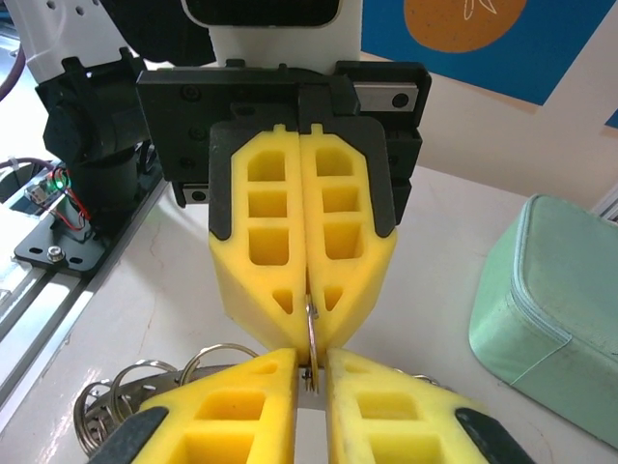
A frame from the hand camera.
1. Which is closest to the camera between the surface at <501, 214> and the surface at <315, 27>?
surface at <315, 27>
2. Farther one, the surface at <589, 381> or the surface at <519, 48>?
surface at <519, 48>
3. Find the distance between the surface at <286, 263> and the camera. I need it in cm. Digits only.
10.5
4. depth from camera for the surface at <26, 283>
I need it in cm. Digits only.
31.4
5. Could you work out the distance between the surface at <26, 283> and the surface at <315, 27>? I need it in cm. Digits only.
32.7
